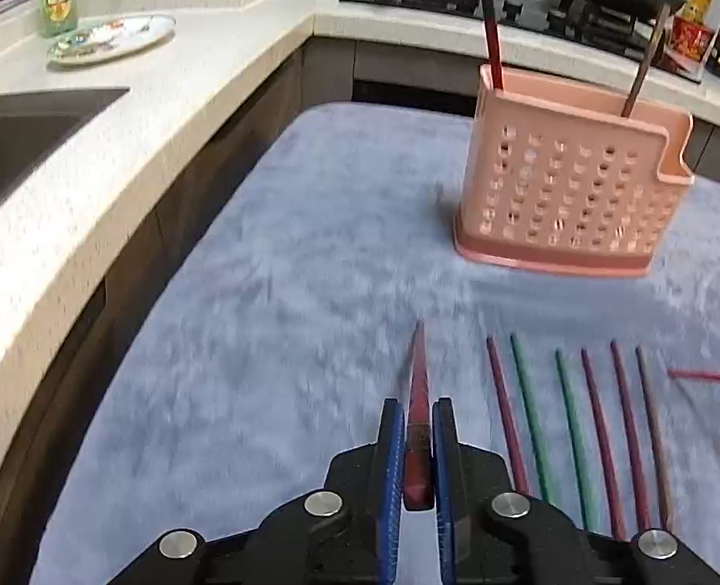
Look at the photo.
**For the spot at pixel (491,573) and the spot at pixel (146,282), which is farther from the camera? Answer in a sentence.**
That's the spot at pixel (146,282).

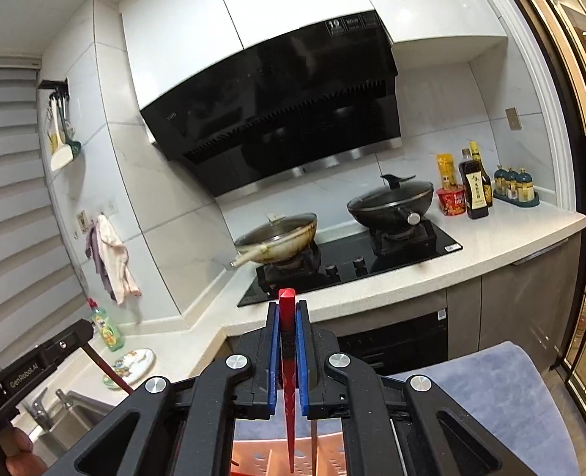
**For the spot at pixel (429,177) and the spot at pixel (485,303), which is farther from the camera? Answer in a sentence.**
That's the spot at pixel (429,177).

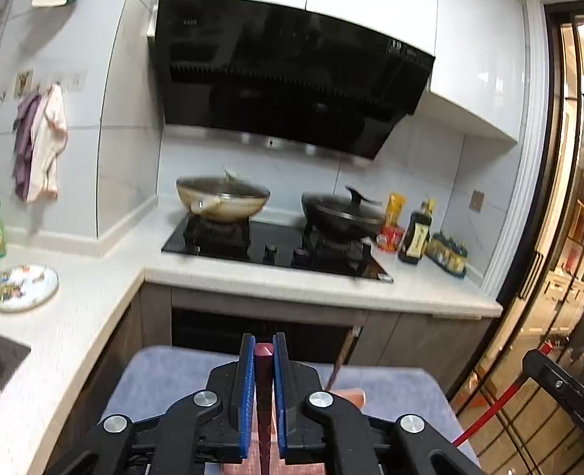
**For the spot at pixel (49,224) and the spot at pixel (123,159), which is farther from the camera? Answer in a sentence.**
That's the spot at pixel (123,159).

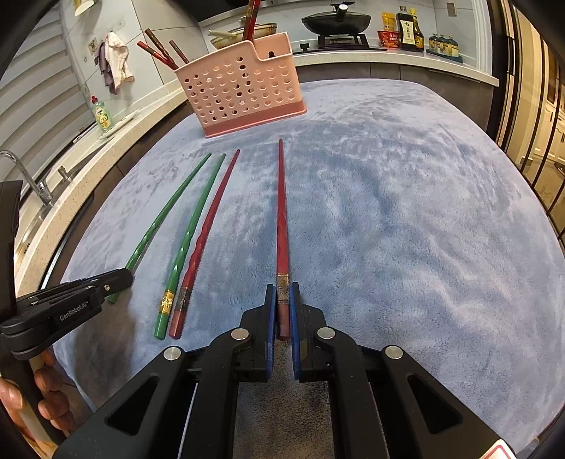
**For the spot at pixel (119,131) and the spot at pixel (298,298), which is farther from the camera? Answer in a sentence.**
That's the spot at pixel (119,131).

